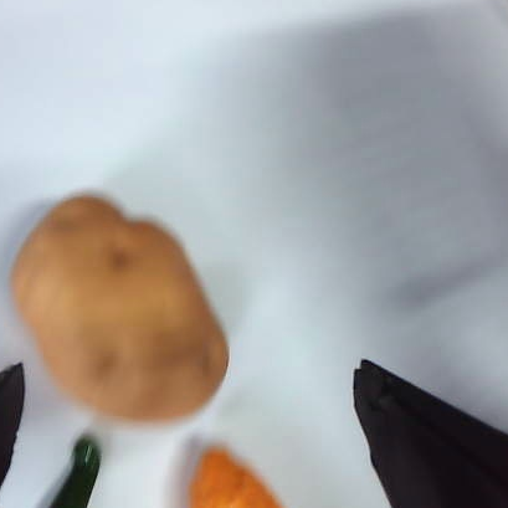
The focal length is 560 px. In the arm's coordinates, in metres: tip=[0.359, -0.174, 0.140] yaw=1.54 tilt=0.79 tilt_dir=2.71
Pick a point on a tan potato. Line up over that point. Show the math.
Tan potato: at (112, 303)
Spot straight below the gripper: (113, 414)
Offset right in the picture: about -0.007 m
Offset up in the picture: about 0.035 m
Picture right, in the arm's axes = (cos(yaw), sin(yaw)) = (cos(1.54), sin(1.54)) = (0.031, 1.000)
Picture up, in the arm's axes = (-sin(yaw), cos(yaw)) = (-1.000, 0.031)
Move = offset right * picture right + offset up * picture up = -0.007 * (0.031, 1.000) + 0.035 * (-1.000, 0.031) = (-0.035, -0.006) m
Goal = tip + move = (0.359, -0.174) + (-0.035, -0.006) = (0.324, -0.180) m
Distance to move = sqrt((-0.035)^2 + (-0.006)^2) = 0.036 m
Lined up before the move (within 0.02 m)? 0.036 >= 0.02, so no
